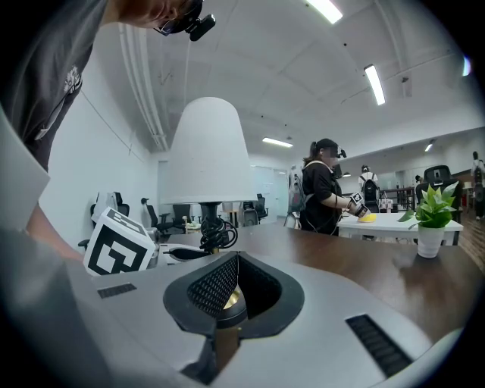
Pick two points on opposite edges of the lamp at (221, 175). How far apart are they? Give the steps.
True span: about 11.1 cm
Edge pixels: (168, 169), (251, 179)
Span in pixels = sqrt((251 - 168)^2 + (179 - 169)^2) = 84 px
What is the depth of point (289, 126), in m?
3.684
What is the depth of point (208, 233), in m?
0.175
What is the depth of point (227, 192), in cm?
12.6
